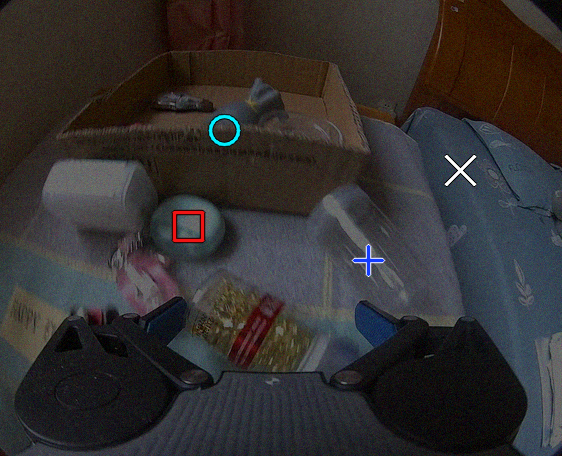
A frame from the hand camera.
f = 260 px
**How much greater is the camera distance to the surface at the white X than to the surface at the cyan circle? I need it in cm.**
38.0 cm, approximately.

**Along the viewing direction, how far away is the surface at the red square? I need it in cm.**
Estimated at 18.2 cm.

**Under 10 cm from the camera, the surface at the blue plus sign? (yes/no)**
No.

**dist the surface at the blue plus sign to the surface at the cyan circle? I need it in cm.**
They're about 14.2 cm apart.

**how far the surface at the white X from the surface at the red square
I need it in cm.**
It comes to 68.1 cm.

